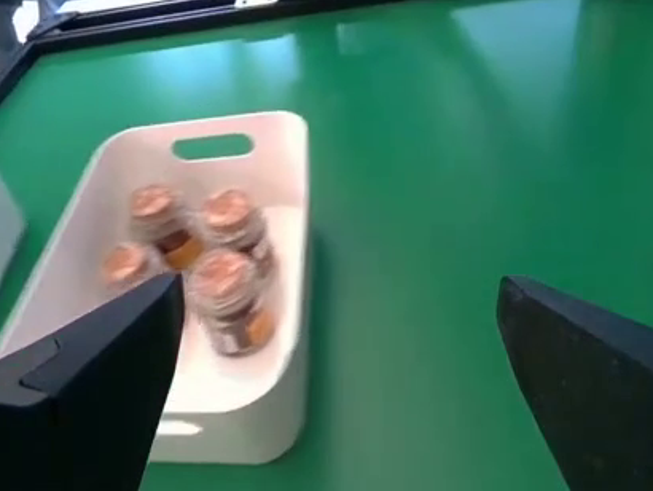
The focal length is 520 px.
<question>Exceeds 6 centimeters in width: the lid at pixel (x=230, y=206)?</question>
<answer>no</answer>
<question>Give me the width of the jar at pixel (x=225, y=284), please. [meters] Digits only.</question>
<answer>0.037</answer>
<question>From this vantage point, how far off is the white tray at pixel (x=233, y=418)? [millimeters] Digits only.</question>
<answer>206</answer>
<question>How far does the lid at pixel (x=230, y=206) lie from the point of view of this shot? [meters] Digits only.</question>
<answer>0.304</answer>
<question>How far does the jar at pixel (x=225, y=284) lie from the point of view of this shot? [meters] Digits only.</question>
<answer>0.270</answer>
